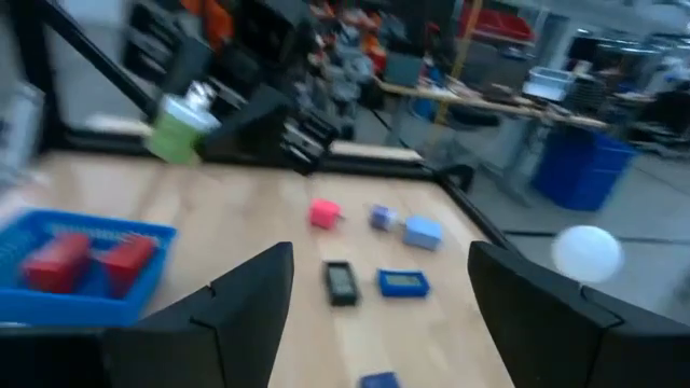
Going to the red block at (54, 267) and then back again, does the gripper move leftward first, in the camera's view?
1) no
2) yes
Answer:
2)
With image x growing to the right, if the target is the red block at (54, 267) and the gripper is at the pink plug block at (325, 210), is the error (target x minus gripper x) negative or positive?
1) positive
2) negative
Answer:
2)
